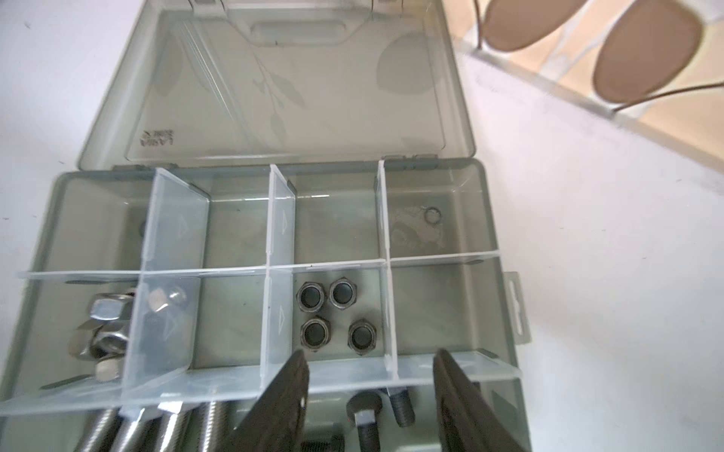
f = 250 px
<question>Estimate the extra distance from the camera to the spot at pixel (639, 266) compared with the black screws seen at (366, 419). In centimetres, please.</question>
<answer>Looks like 5.2 centimeters.</answer>
<question>So how far is the black screws seen at (366, 419) from the spot at pixel (639, 266)? In centimetres, please.</question>
<answer>It comes to 25.5 centimeters.</answer>
<question>Which is nearer in depth, the spot at pixel (297, 342) or the spot at pixel (626, 52)?</question>
<answer>The spot at pixel (297, 342) is the nearer one.</answer>
<question>how far away is the spot at pixel (657, 218) from the camera in this shot
In centimetres, please.</question>
<answer>That's 23.0 centimeters.</answer>
